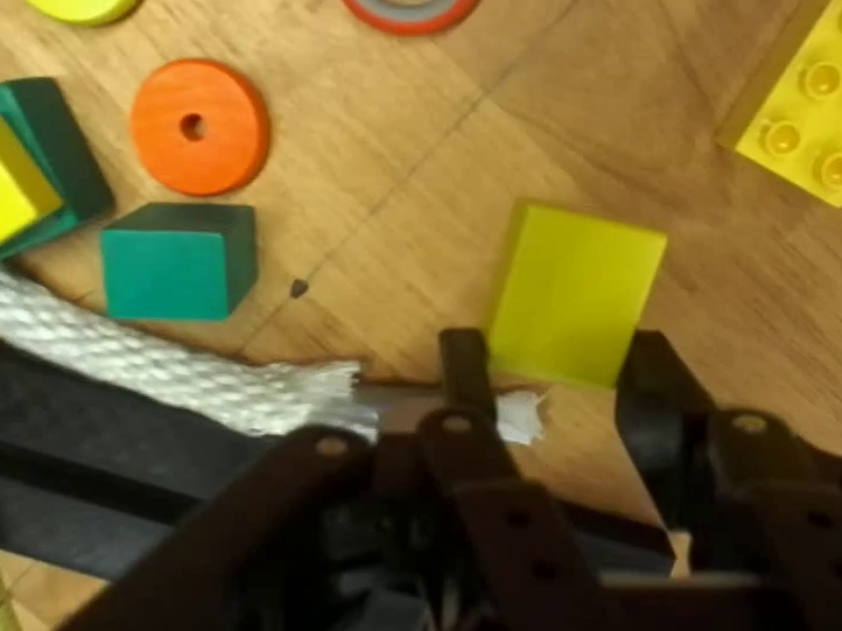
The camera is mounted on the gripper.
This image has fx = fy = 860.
Q: Sweeping your gaze up the frame from its lower edge, which would you notice first, the green block at (181, 245) or the orange disc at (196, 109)?
A: the green block
Q: If a printer prints this photo starting from its bottom edge, which of the orange disc or the green block at (181, 245) gets printed first?
A: the green block
